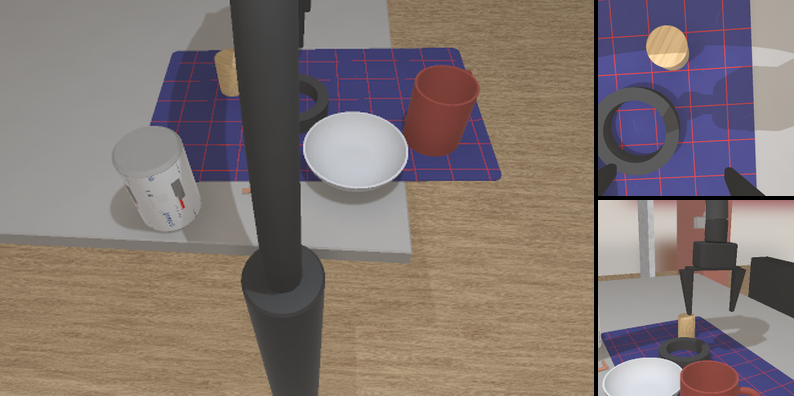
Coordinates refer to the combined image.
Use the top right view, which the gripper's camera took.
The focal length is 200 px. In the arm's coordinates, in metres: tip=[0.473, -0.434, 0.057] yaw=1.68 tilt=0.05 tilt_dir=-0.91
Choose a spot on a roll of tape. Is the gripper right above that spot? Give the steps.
Roll of tape: at (610, 146)
Spot straight below the gripper: (679, 137)
Gap right in the image ≈ -0.085 m
Gap up in the image ≈ -0.010 m
Image right, in the arm's axes = (cos(yaw), sin(yaw)) = (cos(1.68), sin(1.68)) = (-0.109, 0.994)
Image up, in the arm's axes = (-sin(yaw), cos(yaw)) = (-0.994, -0.109)
Move = gap right × image right + gap up × image up = -0.085 × (-0.109, 0.994) + (-0.010) × (-0.994, -0.109) = (0.019, -0.083) m
Target = tip + move = (0.473, -0.434) + (0.019, -0.083) = (0.492, -0.517) m
Distance to move = √(0.019² + (-0.083)²) = 0.085 m
Lined up (within 0.02 m)? 0.085 ≥ 0.02, so no
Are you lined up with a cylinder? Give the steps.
Cylinder: at (668, 47)
Spot straight below the gripper: (679, 137)
Gap right in the image ≈ -0.011 m
Gap up in the image ≈ 0.107 m
Image right, in the arm's axes = (cos(yaw), sin(yaw)) = (cos(1.68), sin(1.68)) = (-0.109, 0.994)
Image up, in the arm's axes = (-sin(yaw), cos(yaw)) = (-0.994, -0.109)
Move = gap right × image right + gap up × image up = -0.011 × (-0.109, 0.994) + 0.107 × (-0.994, -0.109) = (-0.105, -0.023) m
Target = tip + move = (0.473, -0.434) + (-0.105, -0.023) = (0.368, -0.457) m
Distance to move = √((-0.105)² + (-0.023)²) = 0.107 m
Lined up (within 0.02 m)? 0.107 ≥ 0.02, so no
